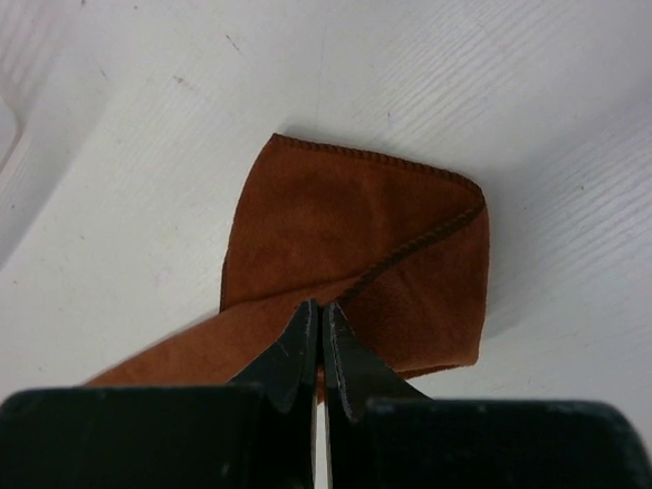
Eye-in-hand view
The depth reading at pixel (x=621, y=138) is 19.3 centimeters.
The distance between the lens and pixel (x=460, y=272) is 21.7 centimeters.
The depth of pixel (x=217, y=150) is 26.8 centimeters.
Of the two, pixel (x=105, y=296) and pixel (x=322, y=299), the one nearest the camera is pixel (x=322, y=299).
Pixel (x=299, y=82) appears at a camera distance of 23.7 centimeters.
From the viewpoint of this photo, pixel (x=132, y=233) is 31.3 centimeters away.
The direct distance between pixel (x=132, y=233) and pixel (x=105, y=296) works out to 6.7 centimeters.
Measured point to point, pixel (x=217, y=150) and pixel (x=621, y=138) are 21.0 centimeters apart.
